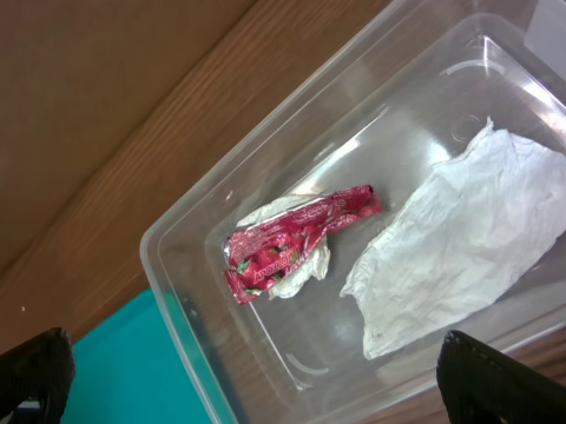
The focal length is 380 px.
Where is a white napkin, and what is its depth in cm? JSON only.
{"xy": [497, 201], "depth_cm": 26.3}
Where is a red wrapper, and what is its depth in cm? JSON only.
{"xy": [271, 247], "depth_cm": 31.6}
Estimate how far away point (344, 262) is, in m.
0.329
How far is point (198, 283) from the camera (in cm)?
41.4
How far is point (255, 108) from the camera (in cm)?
39.2
